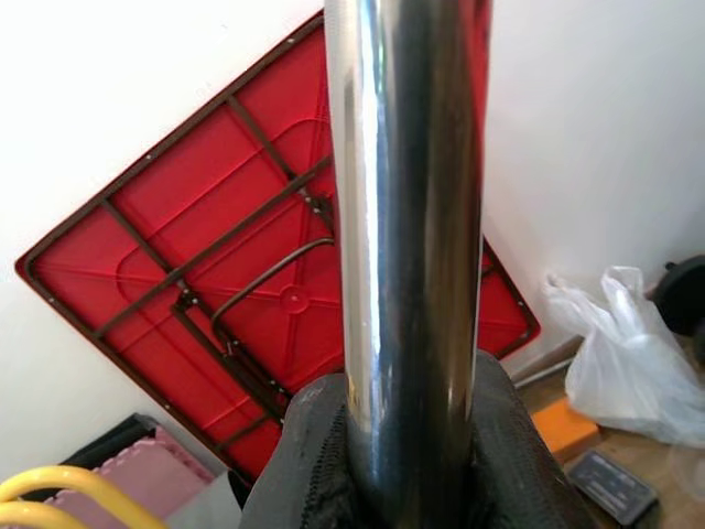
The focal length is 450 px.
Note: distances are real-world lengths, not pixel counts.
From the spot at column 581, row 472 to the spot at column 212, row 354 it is eighty-one centimetres.
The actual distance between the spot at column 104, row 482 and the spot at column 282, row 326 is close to forty-five centimetres.
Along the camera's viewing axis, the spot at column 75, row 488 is eighty-four centimetres out.
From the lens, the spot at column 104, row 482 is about eighty-six centimetres away.
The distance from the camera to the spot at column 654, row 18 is ninety-one centimetres.
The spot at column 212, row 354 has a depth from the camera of ninety-seven centimetres.
